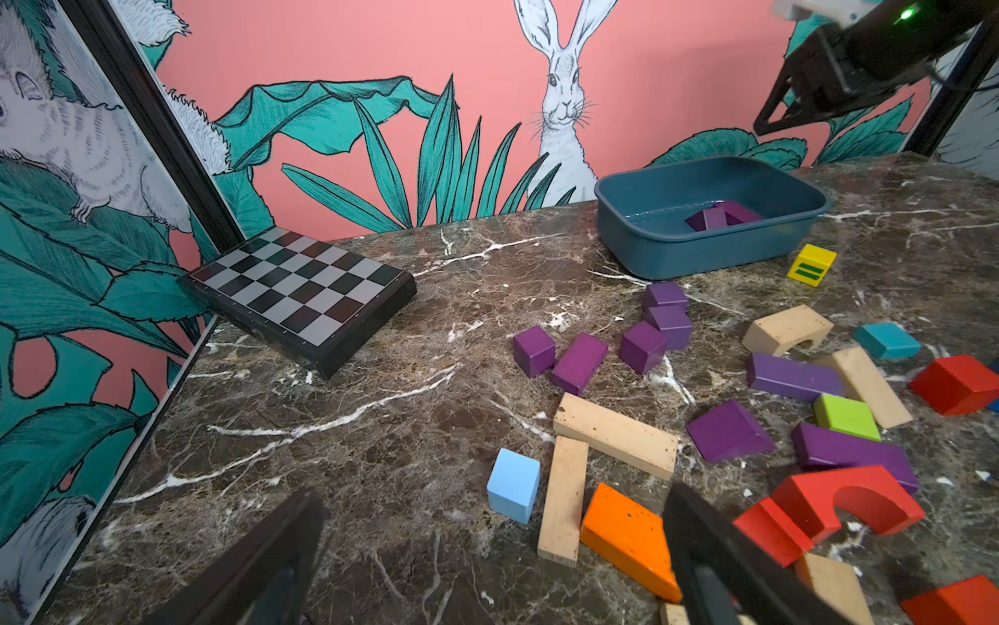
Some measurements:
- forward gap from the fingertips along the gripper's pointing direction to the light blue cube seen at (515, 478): 10 cm.
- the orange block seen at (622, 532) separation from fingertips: 16 cm.
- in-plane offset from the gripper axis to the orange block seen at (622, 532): Right 8 cm, down 12 cm.
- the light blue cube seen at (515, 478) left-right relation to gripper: Right.
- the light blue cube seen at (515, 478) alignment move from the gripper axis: Right 2 cm, down 11 cm.
